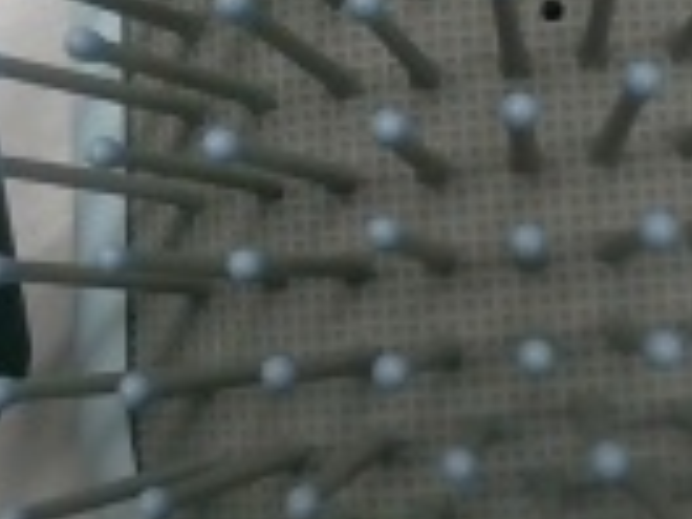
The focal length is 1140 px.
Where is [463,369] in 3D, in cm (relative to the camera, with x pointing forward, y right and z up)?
(7.2, 0.8, -0.7)

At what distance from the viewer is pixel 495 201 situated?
72 mm

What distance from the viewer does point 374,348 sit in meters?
0.073

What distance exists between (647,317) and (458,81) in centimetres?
1.9

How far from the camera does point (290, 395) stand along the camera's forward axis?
77 mm

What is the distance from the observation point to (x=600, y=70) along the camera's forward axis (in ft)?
0.246

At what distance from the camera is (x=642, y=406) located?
0.070m

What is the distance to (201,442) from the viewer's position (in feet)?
0.265

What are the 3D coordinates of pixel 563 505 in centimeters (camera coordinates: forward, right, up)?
(7.1, 1.4, -1.6)

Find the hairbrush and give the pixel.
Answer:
[553,249]

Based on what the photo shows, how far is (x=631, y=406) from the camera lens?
70 mm

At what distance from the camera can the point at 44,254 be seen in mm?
102
